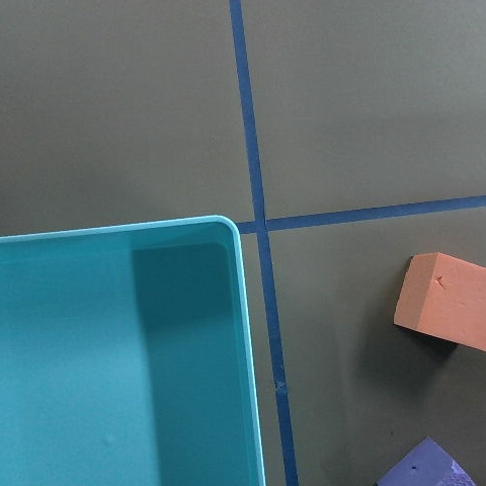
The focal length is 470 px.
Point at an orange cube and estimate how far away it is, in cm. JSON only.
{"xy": [455, 299], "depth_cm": 35.2}
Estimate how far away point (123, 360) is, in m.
0.382
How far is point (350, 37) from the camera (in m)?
0.413
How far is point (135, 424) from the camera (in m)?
0.381
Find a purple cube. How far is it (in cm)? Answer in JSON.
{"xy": [427, 466], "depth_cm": 37.2}
